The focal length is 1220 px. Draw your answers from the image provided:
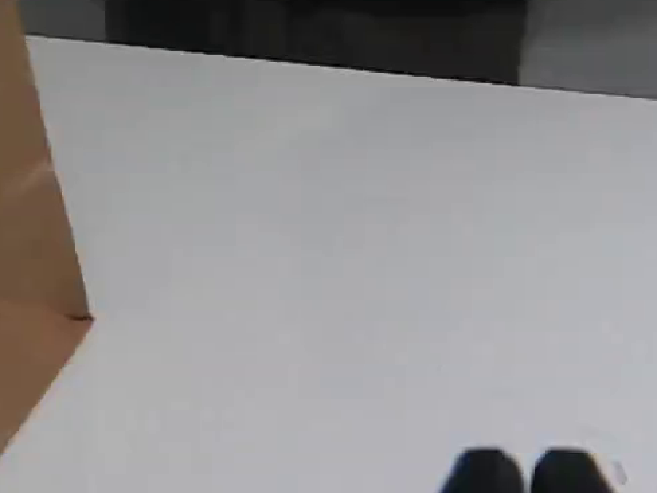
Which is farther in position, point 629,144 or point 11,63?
point 629,144

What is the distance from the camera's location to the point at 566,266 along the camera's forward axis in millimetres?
482

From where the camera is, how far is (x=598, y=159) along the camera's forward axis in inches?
22.09

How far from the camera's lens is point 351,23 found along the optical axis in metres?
0.770

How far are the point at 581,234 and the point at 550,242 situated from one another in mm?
15

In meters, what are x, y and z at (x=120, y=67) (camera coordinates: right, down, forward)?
(-0.105, -0.092, 0.653)

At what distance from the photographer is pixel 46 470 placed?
39.3 centimetres

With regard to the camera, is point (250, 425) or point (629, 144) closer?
point (250, 425)

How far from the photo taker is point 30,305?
40.6 cm

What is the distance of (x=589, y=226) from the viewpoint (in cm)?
50.8

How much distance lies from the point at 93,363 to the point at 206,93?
22.3cm

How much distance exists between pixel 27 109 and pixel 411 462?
15.6 centimetres

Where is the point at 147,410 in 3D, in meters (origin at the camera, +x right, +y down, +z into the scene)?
(-0.058, 0.054, 0.415)

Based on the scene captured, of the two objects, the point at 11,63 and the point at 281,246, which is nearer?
the point at 11,63

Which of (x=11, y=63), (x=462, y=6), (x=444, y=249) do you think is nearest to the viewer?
(x=11, y=63)

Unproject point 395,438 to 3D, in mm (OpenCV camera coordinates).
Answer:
(22, 62, 398)

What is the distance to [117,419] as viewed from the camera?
0.411 m

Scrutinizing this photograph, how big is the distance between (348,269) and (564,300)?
86 millimetres

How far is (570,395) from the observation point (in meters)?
0.413

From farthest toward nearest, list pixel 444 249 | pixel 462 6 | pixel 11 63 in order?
pixel 462 6 → pixel 444 249 → pixel 11 63

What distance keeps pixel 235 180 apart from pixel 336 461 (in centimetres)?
19.0

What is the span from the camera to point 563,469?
0.357 ft

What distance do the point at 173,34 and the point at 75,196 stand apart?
0.304 metres
